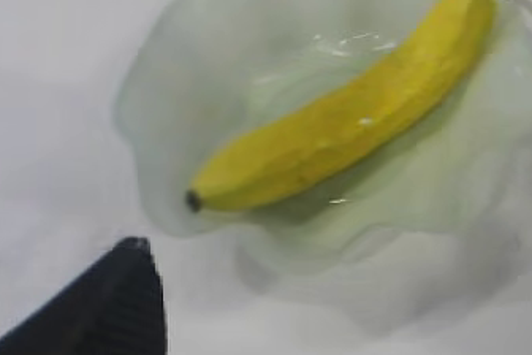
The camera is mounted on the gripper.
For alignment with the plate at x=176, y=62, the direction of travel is left.
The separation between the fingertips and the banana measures 11.8 inches.
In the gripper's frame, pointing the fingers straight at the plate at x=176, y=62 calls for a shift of 4.0 inches left and 3.8 inches down.
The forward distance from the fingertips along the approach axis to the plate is 12.5 inches.
